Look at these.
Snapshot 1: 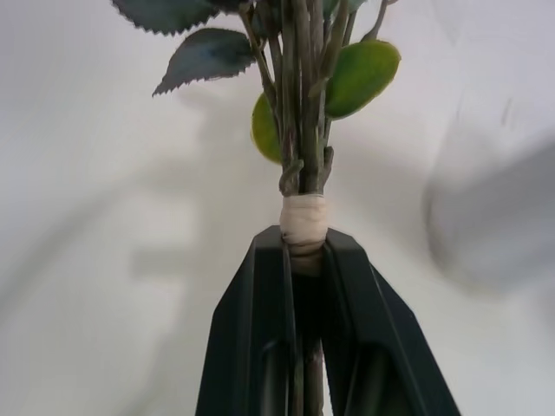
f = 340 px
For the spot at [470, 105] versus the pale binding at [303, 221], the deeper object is the spot at [470, 105].
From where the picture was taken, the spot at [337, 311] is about 66 mm away.
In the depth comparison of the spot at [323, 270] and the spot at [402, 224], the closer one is the spot at [323, 270].
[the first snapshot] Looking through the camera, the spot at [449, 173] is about 250 mm away.
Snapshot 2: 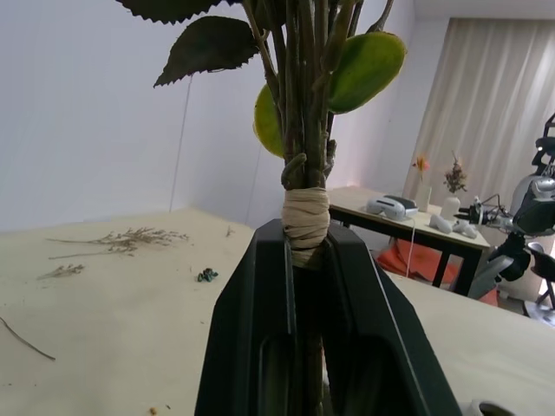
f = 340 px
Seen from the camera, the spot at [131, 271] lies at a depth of 494 mm.
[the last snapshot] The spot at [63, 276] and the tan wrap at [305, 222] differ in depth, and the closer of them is the tan wrap at [305, 222].
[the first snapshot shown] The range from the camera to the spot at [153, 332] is 158 mm.
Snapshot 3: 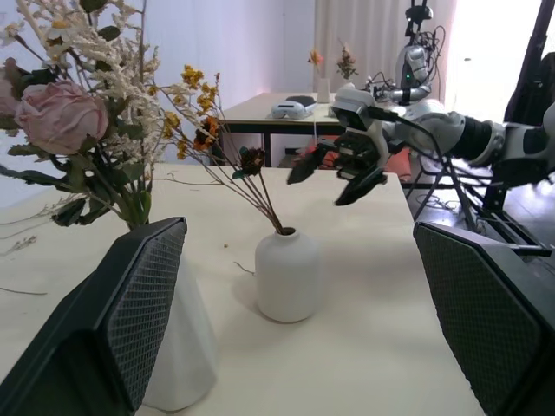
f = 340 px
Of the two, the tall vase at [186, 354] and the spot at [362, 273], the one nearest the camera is the tall vase at [186, 354].
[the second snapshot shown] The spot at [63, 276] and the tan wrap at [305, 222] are 462 mm apart.
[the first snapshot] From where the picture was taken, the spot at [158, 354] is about 154 mm away.
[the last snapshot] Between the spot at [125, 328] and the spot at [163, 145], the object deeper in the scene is the spot at [163, 145].
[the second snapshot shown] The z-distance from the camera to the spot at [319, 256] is 82 mm.
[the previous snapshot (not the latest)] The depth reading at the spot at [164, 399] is 278 mm.
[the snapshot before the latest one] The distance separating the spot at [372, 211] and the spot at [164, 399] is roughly 1030 mm.
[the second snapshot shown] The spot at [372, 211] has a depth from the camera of 1202 mm.
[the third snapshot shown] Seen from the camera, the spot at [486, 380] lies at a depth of 69 mm.
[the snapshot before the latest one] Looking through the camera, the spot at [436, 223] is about 1172 mm away.
